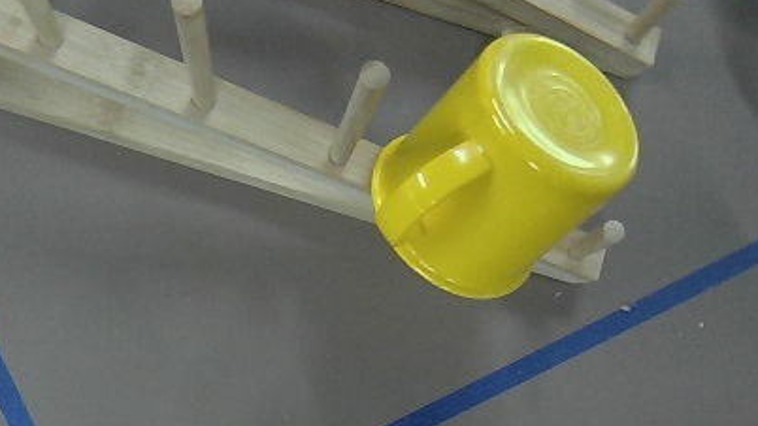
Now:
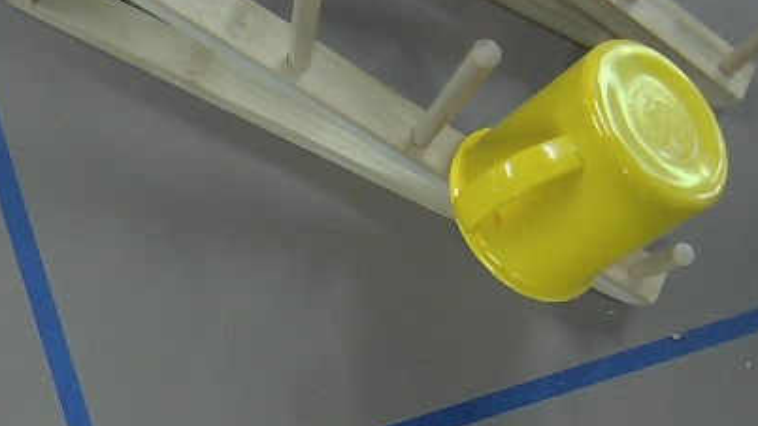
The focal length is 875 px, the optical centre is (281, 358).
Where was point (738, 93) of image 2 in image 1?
[648, 59]
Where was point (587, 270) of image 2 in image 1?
[518, 264]
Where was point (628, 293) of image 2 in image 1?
[570, 274]
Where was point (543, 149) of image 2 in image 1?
[454, 155]
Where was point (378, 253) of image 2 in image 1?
[318, 271]
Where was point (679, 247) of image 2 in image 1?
[608, 226]
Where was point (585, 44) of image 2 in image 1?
[491, 33]
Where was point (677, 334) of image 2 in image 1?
[627, 306]
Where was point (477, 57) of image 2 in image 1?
[367, 80]
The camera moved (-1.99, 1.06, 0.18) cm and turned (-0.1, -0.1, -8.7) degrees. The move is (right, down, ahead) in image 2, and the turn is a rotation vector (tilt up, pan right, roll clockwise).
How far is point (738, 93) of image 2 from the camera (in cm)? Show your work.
Same point in image 1: (648, 59)
Lens distortion: small
With the camera's turn undone = (648, 59) rotated by (0.1, 0.1, 8.7) degrees = (691, 116)
Disparity in x = 691 - 738 = -47 px
Pixels from centre = 691 - 281 = 410 px
Depth = (focal length * move right - pixels from centre * move ahead) / disparity = (875 * (-1.99) - 410 * 0.18) / (-47) = (-1741.25 - 73.8) / (-47) = -1815.05 / (-47) = 38.6 cm
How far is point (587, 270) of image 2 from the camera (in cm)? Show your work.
Same point in image 1: (518, 264)
Lens distortion: small
With the camera's turn undone = (518, 264) rotated by (0.1, 0.1, 8.7) degrees = (531, 299)
Disparity in x = 531 - 587 = -56 px
Pixels from centre = 531 - 281 = 250 px
Depth = (focal length * move right - pixels from centre * move ahead) / disparity = (875 * (-1.99) - 250 * 0.18) / (-56) = (-1741.25 - 45) / (-56) = -1786.25 / (-56) = 31.9 cm
